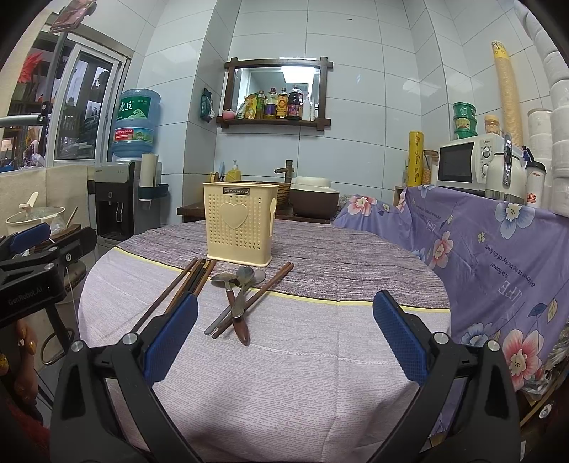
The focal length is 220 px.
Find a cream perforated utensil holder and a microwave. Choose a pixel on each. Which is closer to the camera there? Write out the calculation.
Cream perforated utensil holder: pixel (240, 211), depth ~ 39.9 cm
Microwave: pixel (465, 160), depth ~ 70.2 cm
Depths: 39.9 < 70.2
Closer: cream perforated utensil holder
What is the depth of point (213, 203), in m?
0.41
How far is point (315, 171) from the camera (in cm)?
141.0
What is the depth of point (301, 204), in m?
0.99
